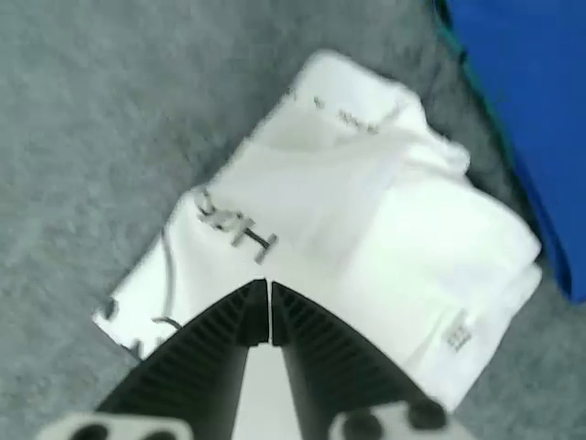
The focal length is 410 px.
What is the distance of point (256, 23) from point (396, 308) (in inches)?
6.26

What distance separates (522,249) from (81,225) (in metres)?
0.21

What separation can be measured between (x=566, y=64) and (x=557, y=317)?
0.371 ft

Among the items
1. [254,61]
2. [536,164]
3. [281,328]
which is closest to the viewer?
[281,328]

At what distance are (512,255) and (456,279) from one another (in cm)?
2.5

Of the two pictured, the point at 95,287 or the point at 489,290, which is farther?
the point at 95,287

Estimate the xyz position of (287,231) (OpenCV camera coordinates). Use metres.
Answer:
(-0.002, 0.005, 0.196)

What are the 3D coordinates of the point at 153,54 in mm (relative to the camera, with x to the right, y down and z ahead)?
(-73, -88, 219)

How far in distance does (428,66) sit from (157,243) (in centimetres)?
16.3

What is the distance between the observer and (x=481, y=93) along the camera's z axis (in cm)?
19.3

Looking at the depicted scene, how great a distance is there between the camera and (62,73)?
22.3 cm

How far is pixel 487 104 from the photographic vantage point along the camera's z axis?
18.6 centimetres

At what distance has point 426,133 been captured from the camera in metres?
0.19

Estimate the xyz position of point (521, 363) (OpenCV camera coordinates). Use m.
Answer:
(0.108, 0.067, 0.195)

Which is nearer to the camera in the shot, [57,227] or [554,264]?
[554,264]

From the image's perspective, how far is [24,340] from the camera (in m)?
0.22

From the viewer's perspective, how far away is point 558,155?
0.544 ft

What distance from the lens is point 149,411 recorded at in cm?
8.0

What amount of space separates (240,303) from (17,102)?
192mm

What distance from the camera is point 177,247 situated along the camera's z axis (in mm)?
206

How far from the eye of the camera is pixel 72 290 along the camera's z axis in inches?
8.48

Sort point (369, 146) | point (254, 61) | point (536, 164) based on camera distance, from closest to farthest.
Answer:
point (536, 164) < point (369, 146) < point (254, 61)

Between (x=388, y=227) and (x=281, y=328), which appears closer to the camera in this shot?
(x=281, y=328)
